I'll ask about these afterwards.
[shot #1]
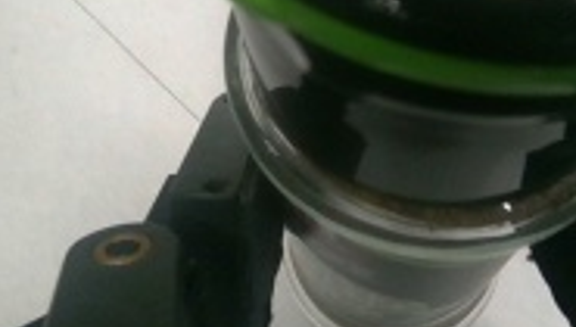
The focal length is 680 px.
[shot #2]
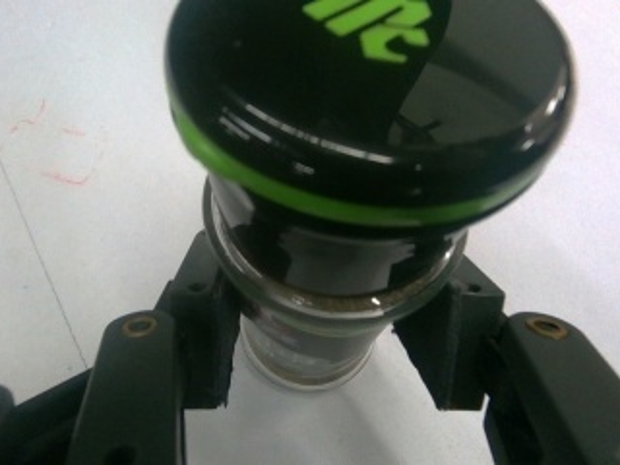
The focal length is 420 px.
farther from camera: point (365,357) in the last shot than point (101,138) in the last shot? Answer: No
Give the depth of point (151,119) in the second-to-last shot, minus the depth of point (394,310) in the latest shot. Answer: 13.9cm
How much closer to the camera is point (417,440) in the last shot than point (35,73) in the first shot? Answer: 9.3cm
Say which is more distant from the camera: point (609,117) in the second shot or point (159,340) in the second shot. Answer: Point (609,117) in the second shot
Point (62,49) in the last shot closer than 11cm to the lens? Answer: No
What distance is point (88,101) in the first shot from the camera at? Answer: Roughly 20.9cm
